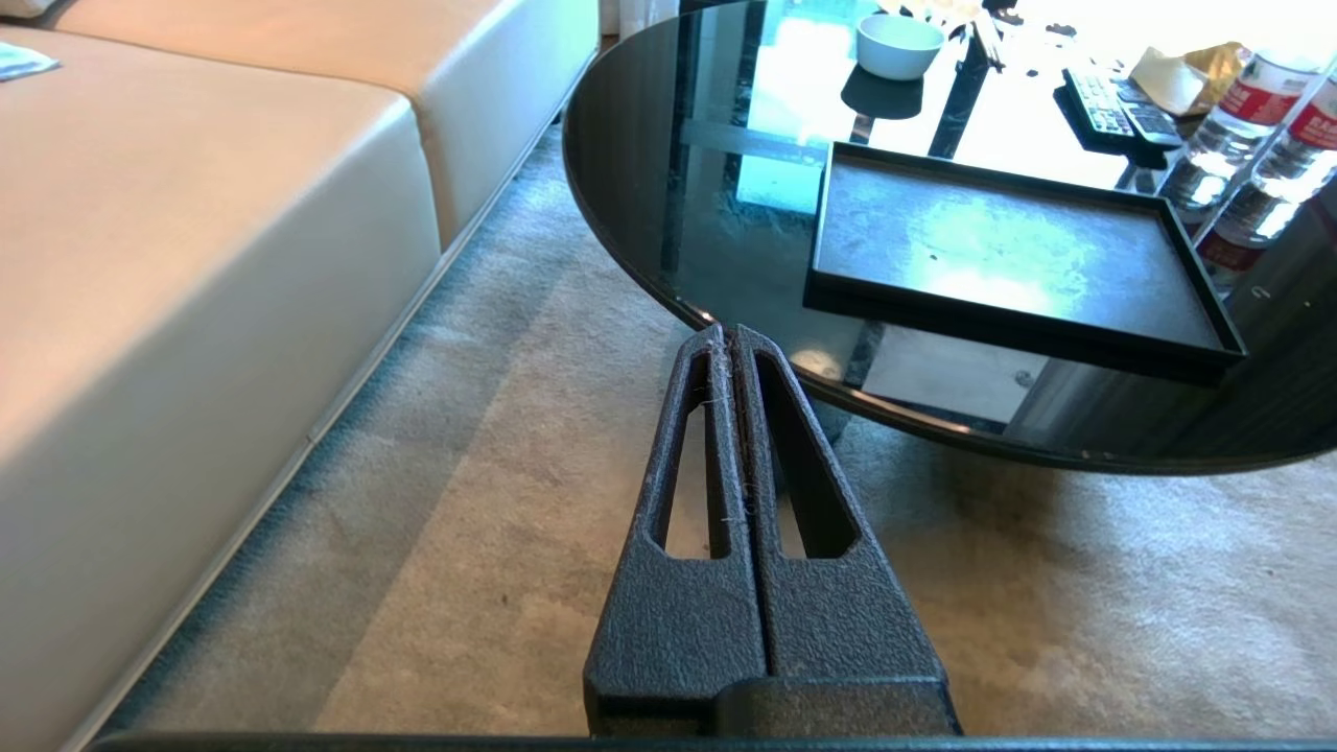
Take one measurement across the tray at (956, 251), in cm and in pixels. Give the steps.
Physical size ≈ 35.3 cm
Opposite edges: (817, 227), (1214, 297)
Apparent size = √((1214 - 817)² + (297 - 227)²) = 403 px
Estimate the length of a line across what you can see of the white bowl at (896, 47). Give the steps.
Physical size ≈ 10.4 cm
Opposite edges: (857, 38), (934, 57)
Apparent size = √((934 - 857)² + (57 - 38)²) = 79 px
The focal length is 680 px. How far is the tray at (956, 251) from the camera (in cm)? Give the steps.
Distance = focal length · physical size / apparent size = 680 · 35.3 / 403 = 59.6 cm
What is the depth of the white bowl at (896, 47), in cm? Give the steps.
Distance = focal length · physical size / apparent size = 680 · 10.4 / 79 = 89.5 cm
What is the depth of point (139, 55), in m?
0.876
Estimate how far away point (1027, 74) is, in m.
0.961
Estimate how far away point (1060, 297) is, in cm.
59.5
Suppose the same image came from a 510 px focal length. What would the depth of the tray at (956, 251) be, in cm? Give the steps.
Distance = focal length · physical size / apparent size = 510 · 35.3 / 403 = 44.7 cm
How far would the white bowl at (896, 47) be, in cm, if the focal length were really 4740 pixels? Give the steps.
Distance = focal length · physical size / apparent size = 4740 · 10.4 / 79 = 624.0 cm
